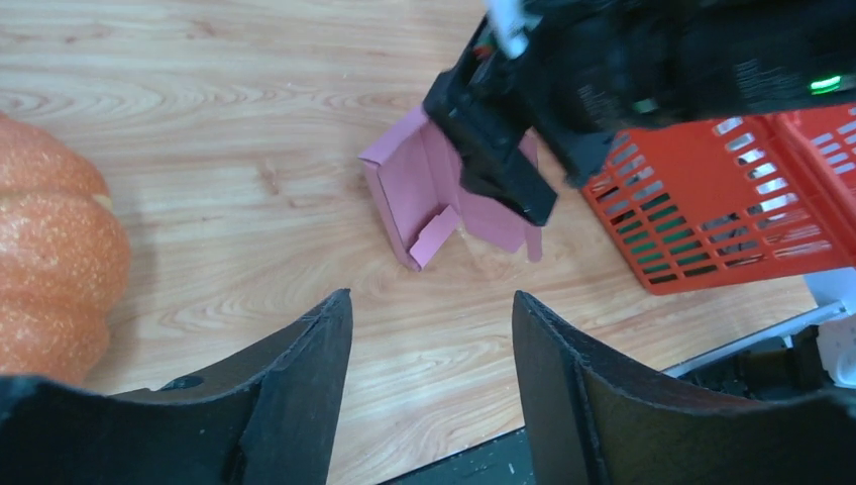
If someone said the camera shows the orange pumpkin on the gripper's left, would you disagree or agree? agree
Taking leftward in the camera view as positive, is the sideways position of the orange pumpkin minus that of the gripper positive or negative? positive
